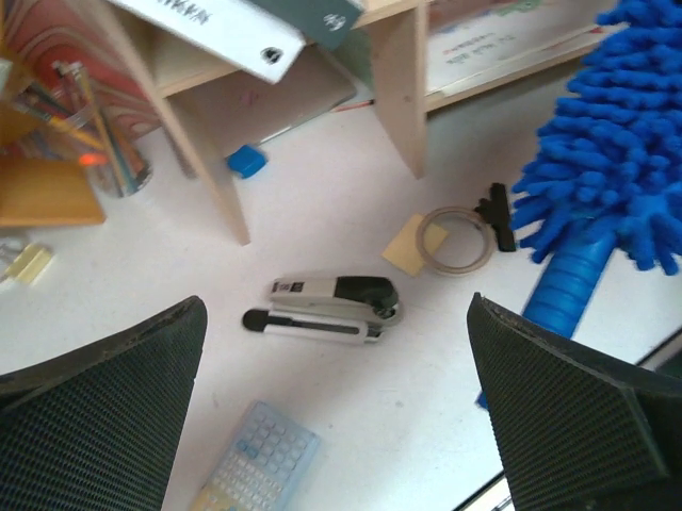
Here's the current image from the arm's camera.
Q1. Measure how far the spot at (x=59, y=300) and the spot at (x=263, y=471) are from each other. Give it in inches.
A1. roughly 14.8 in

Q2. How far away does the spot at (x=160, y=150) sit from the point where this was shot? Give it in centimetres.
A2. roughly 68.5 cm

